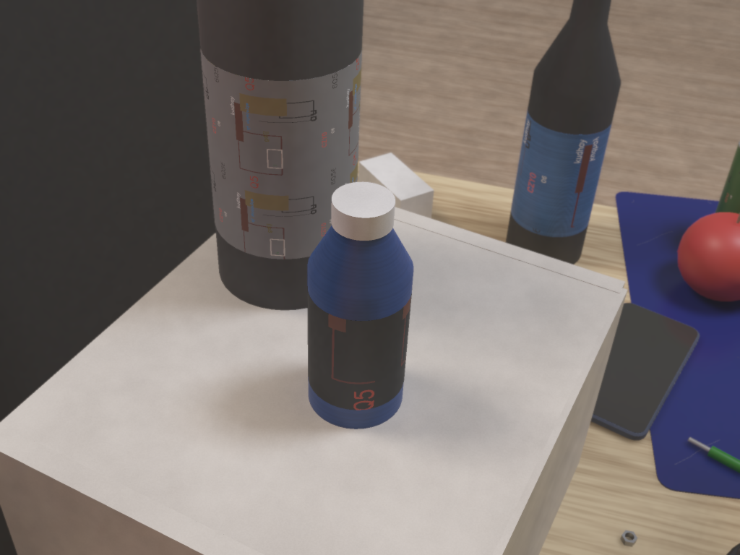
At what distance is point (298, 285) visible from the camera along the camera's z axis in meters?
0.552

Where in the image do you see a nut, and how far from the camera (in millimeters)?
(627, 541), 640 millimeters

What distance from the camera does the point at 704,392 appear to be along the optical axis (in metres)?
0.763

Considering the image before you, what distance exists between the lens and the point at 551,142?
0.803 meters

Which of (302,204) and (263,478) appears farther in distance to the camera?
(302,204)

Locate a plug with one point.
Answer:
(718, 455)

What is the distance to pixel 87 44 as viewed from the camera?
2.419 ft

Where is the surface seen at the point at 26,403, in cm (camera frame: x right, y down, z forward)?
(-18.6, 6.8, 49.5)

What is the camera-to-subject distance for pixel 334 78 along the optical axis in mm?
477

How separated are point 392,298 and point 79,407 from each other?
0.187 m

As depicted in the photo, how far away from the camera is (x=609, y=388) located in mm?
750

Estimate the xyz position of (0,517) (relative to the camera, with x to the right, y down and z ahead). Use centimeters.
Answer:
(-30.4, 19.8, 75.0)

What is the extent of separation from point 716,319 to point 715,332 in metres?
0.019

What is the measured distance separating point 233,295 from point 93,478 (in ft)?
0.509

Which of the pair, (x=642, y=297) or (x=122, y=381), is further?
(x=642, y=297)

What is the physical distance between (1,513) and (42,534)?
0.923ft

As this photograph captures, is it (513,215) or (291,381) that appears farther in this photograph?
(513,215)

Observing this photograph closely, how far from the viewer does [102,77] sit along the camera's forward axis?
0.770 metres

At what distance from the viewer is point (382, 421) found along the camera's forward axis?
49.3 cm
